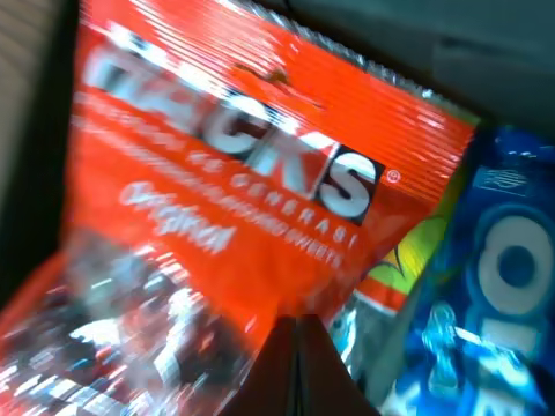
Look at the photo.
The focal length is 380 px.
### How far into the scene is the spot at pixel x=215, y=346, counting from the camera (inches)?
About 4.3 in.

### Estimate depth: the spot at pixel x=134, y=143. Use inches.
It's roughly 4.4 in from the lens.

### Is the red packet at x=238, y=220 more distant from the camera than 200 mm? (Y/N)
N

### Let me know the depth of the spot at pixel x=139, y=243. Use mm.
It's about 112 mm away.

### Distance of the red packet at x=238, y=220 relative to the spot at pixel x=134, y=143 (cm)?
About 3.8 cm, straight-line.

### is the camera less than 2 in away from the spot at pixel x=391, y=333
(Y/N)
N

